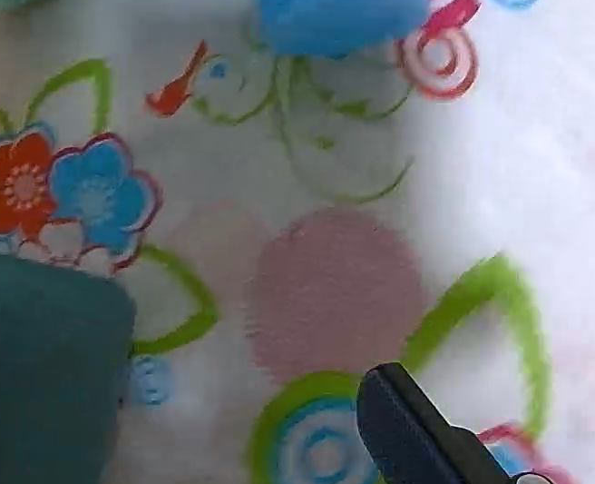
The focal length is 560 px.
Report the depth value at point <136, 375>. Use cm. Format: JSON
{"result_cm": 17.6}
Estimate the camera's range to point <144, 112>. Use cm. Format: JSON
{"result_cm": 18.4}
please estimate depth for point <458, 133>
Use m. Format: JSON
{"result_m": 0.183}
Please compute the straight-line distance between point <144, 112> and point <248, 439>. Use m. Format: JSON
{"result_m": 0.116}
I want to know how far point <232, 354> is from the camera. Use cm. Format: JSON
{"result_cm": 17.7}
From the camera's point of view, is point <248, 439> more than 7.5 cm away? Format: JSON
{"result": true}
